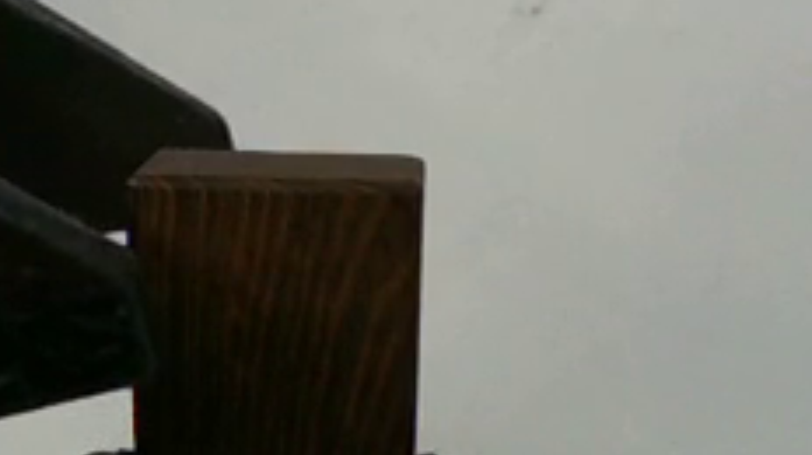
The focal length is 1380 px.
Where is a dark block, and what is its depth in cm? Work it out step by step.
Pixel: (278, 306)
Edge pixels: (134, 428), (414, 428)
Size in the image = 414 - 134 = 280 px
True size ~ 2.9 cm
Distance from the camera = focal length * true size / size in the image = 1380 * 2.9 / 280 = 14.3 cm
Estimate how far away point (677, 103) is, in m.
0.469
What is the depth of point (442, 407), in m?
0.459
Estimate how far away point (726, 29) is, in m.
0.474
